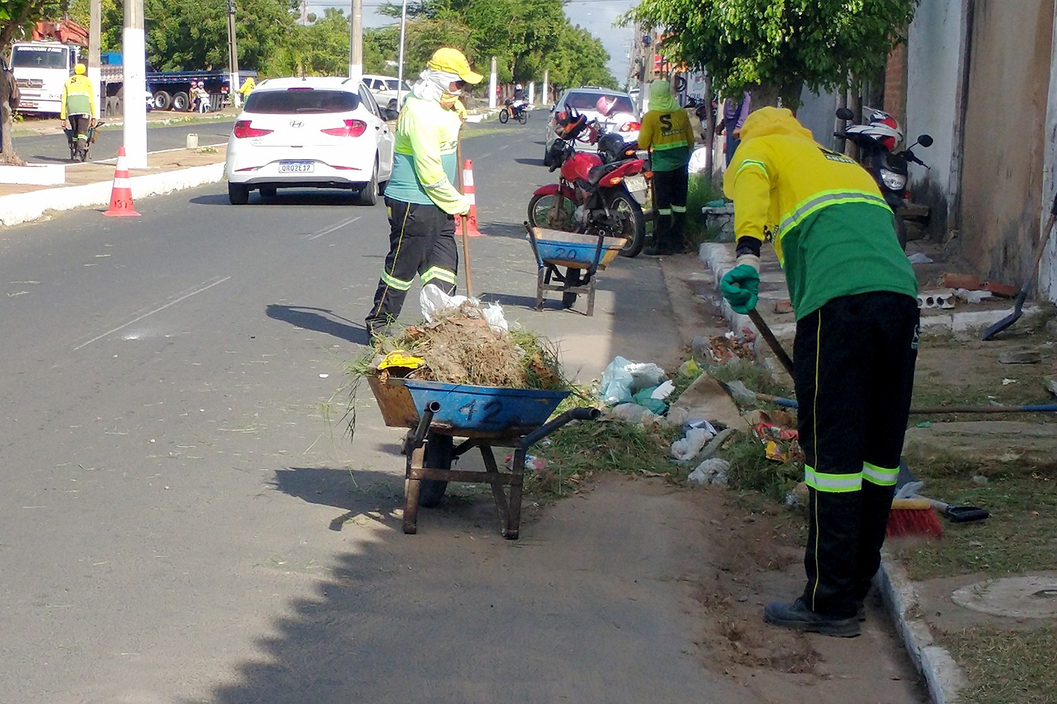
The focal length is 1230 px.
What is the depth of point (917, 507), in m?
5.07
